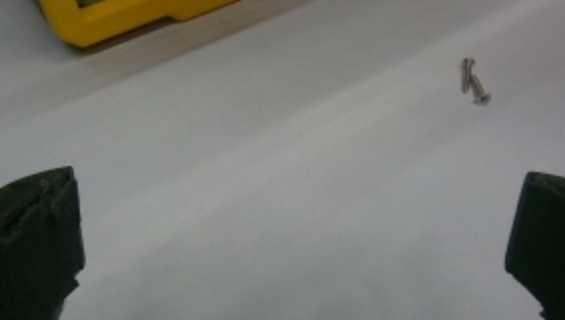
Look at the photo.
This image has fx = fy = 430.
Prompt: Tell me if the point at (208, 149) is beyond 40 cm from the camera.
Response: no

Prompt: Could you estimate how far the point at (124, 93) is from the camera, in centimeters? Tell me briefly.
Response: Depth: 24.1 cm.

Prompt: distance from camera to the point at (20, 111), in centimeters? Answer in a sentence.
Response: It's about 23.0 cm away.

